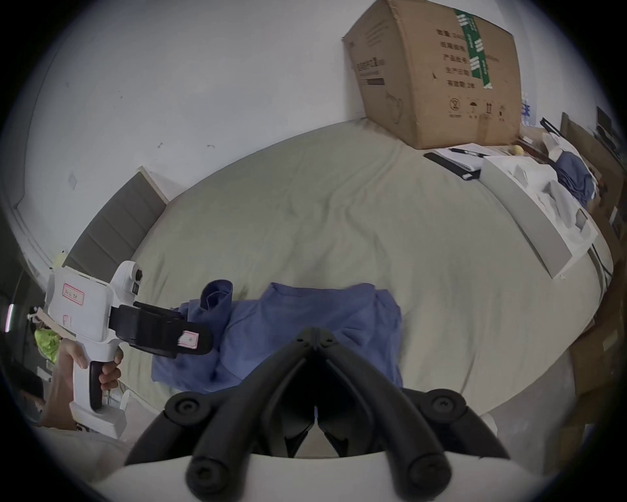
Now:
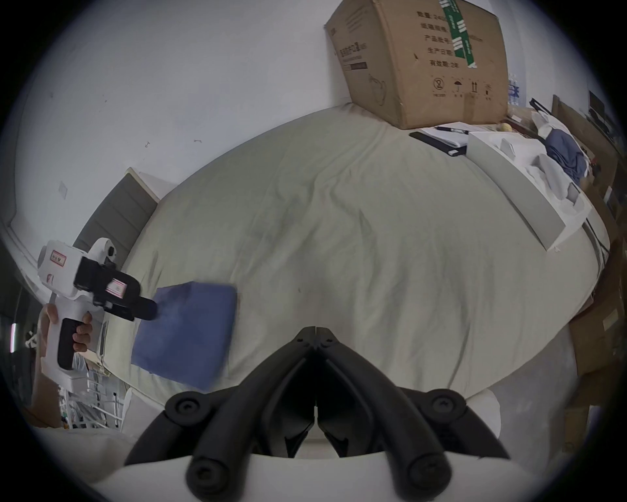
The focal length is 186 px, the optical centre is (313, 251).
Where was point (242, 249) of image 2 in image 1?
[253, 263]
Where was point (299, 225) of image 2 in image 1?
[313, 244]
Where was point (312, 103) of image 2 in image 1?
[326, 116]
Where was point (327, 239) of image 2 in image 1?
[341, 261]
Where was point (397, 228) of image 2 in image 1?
[411, 255]
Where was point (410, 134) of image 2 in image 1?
[425, 155]
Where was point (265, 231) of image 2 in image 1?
[278, 247]
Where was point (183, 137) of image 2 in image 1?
[196, 141]
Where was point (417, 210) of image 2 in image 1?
[431, 237]
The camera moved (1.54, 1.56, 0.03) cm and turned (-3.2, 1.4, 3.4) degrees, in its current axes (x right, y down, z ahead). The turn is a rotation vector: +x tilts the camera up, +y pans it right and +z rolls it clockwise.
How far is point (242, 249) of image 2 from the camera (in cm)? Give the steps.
Same point in image 1: (253, 263)
Lens distortion: small
With the camera's turn undone = (253, 263) rotated by (3.2, -1.4, -3.4) degrees = (249, 256)
Parallax in x = 249 - 242 = 7 px, too small to triangulate
Depth ~ 33.5 cm
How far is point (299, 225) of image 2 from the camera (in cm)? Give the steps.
Same point in image 1: (313, 244)
Lens distortion: small
With the camera's turn undone = (313, 244) rotated by (3.2, -1.4, -3.4) degrees = (308, 234)
Parallax in x = 308 - 299 = 9 px, too small to triangulate
Depth ~ 31.7 cm
